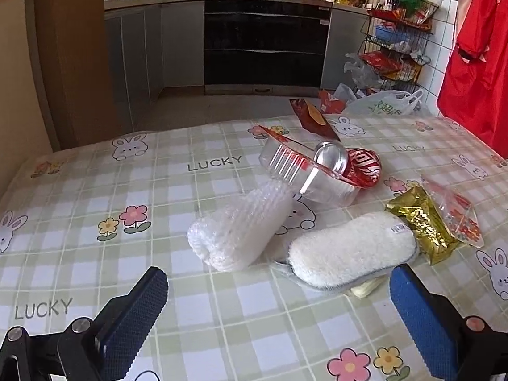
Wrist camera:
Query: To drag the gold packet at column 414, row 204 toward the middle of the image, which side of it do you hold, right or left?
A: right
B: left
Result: B
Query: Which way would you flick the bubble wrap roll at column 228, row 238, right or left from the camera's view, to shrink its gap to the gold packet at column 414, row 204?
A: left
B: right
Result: B
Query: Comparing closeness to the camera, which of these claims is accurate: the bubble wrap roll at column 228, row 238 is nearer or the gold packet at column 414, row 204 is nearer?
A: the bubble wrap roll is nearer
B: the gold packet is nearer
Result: A
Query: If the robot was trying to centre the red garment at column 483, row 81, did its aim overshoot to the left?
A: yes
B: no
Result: A
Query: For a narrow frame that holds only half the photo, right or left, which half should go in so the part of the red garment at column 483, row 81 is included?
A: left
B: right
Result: B
